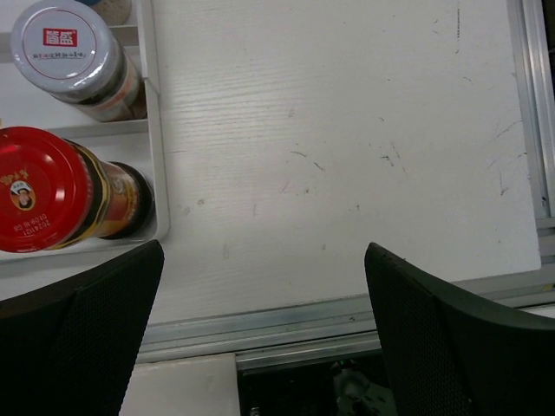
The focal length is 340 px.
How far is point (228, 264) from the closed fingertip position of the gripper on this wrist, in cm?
17.3

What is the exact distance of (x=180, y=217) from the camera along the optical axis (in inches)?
12.31

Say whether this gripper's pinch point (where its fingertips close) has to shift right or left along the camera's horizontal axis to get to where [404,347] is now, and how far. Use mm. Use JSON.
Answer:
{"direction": "right", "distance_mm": 46}

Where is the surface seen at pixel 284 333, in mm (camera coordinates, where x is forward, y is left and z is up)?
(321, -7, -114)

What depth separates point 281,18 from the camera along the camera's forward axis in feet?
1.05

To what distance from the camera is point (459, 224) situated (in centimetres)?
33.0

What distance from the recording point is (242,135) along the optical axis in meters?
0.32

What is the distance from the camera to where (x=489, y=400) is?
66mm

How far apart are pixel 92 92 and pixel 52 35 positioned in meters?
0.04

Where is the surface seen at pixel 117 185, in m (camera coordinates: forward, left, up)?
(0.223, 0.106, 0.018)

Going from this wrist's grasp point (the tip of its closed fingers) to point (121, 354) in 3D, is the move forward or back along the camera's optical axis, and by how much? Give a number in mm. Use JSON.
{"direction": "back", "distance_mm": 38}

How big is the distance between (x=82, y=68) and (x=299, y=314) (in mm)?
259

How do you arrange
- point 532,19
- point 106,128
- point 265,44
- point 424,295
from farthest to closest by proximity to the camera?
point 532,19
point 265,44
point 106,128
point 424,295

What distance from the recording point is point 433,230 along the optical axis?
0.33 metres

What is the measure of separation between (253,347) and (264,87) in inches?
9.67

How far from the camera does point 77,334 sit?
8.7 centimetres

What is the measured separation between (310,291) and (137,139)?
0.21m

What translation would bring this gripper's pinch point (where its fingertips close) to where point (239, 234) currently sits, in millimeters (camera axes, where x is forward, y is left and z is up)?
(167, 29, -3)

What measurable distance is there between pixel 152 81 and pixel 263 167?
11.9 cm

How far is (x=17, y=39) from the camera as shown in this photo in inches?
8.22

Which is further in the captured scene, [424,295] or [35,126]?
[35,126]

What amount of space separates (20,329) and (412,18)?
38.5 cm

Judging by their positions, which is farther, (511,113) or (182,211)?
(511,113)

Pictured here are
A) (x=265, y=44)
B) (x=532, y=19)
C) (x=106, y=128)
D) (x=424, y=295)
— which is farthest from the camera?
(x=532, y=19)

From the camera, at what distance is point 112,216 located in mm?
216

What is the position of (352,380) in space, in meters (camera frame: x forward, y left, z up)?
(0.281, -0.062, -0.139)

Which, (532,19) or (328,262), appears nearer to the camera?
(328,262)
